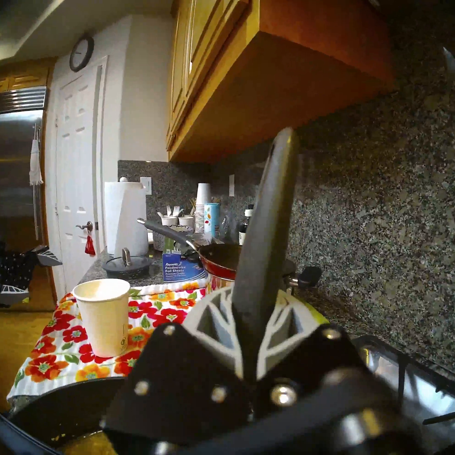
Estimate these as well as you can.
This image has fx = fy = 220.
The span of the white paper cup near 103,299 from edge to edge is 7.0 centimeters.
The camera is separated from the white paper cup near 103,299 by 29.3 centimeters.
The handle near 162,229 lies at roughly 52.7 centimeters from the camera.
